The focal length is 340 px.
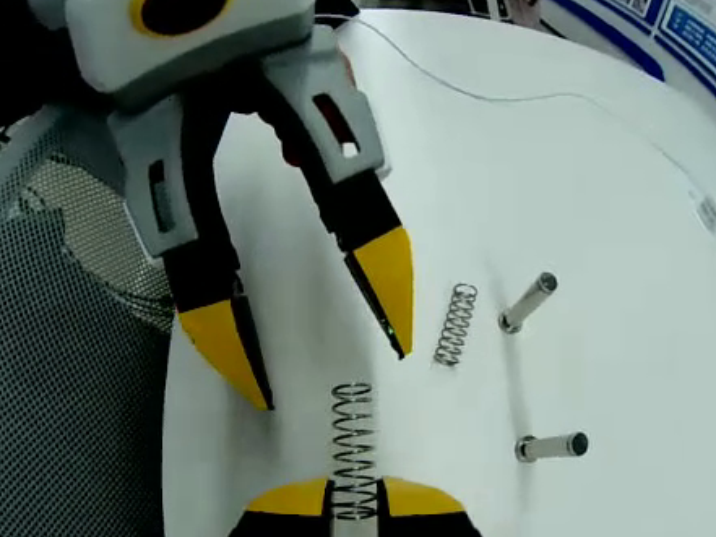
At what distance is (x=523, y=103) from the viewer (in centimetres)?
34.9

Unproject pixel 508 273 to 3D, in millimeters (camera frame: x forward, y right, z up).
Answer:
(227, 107, -1)

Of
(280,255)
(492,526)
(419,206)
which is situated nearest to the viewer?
(492,526)

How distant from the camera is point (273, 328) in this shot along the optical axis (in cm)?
20.9

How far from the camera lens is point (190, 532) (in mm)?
142

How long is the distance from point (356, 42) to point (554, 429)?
20.52 inches

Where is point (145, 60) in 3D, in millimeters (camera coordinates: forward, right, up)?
(75, -63, 66)

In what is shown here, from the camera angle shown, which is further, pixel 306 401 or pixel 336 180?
pixel 306 401

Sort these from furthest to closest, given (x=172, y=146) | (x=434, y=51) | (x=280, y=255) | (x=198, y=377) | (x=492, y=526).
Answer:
(x=434, y=51)
(x=280, y=255)
(x=198, y=377)
(x=492, y=526)
(x=172, y=146)

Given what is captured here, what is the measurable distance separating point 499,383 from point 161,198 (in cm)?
20.0

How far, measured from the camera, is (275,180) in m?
0.276

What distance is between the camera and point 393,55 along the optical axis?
1.324ft

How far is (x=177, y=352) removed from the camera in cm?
20.2

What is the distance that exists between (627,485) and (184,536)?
29.6 cm

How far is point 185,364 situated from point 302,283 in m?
0.095

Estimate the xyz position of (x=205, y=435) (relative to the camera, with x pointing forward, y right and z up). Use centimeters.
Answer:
(17.4, -9.3, -9.8)

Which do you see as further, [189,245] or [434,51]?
[434,51]

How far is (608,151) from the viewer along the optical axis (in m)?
0.314

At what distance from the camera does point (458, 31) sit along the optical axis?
1.558 ft

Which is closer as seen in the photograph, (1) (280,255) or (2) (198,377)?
(2) (198,377)

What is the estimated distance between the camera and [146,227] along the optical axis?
104mm

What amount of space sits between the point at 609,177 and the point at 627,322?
0.571 ft

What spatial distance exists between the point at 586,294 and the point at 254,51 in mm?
257
